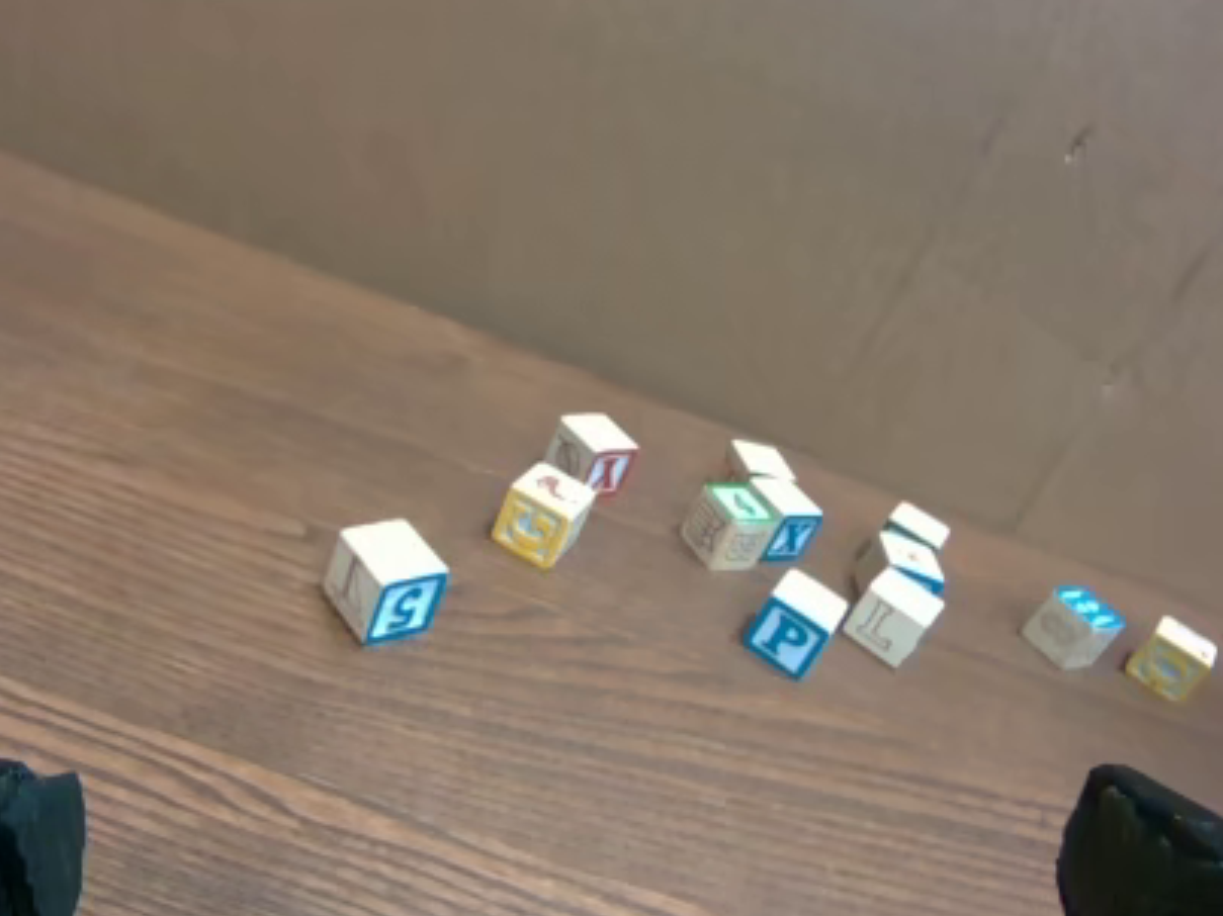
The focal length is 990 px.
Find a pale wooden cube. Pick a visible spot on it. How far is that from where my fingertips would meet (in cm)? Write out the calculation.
Where the fingertips would meet: at (524, 821), depth ≈ 9.5 cm
Pale wooden cube: at (386, 580), depth ≈ 34.0 cm
Ahead = object depth − fingertip depth = 34.0 − 9.5 = 24.5 cm
Right of the fingertips ≈ -5.0 cm
Down from the fingertips ≈ 0.3 cm
Distance = √(ahead² + right² + down²) = √(24.5² + (-5.0)² + 0.3²) = 25.0 cm
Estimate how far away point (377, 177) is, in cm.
60.2
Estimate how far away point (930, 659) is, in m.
0.479
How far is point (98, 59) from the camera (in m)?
0.592
